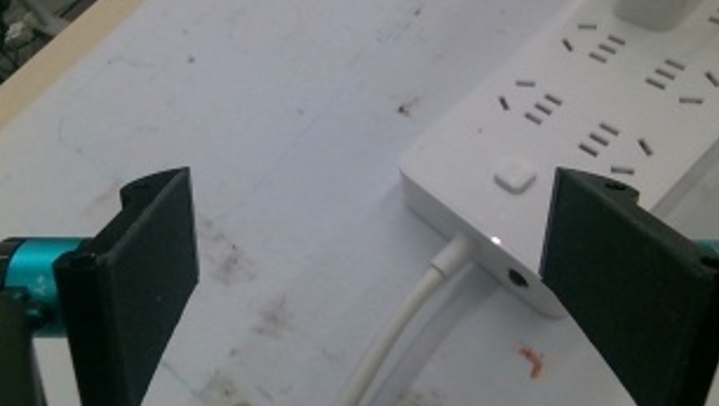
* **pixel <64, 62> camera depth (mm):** 382
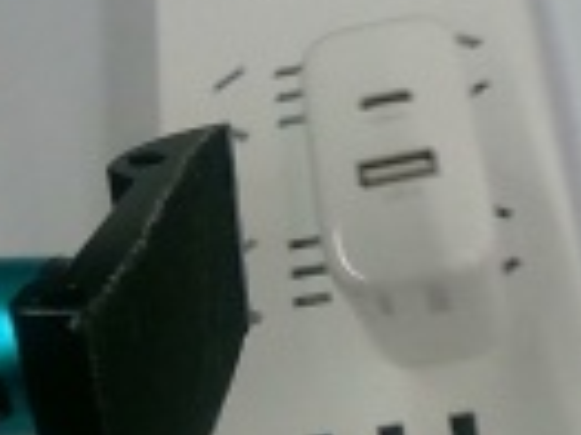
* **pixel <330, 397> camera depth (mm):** 190
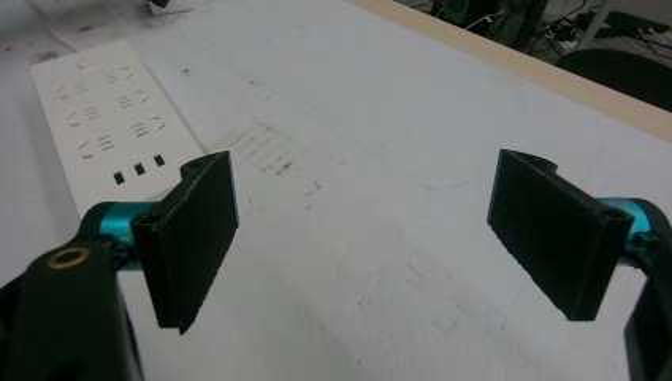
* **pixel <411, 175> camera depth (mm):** 278
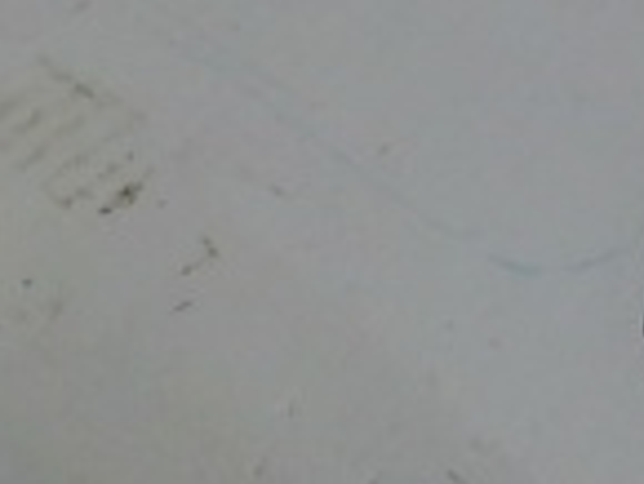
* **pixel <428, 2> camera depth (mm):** 362
